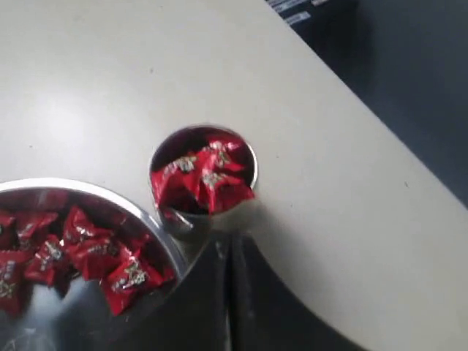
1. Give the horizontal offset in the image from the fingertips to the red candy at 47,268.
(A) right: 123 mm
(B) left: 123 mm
B
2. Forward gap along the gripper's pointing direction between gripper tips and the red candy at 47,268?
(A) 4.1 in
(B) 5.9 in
A
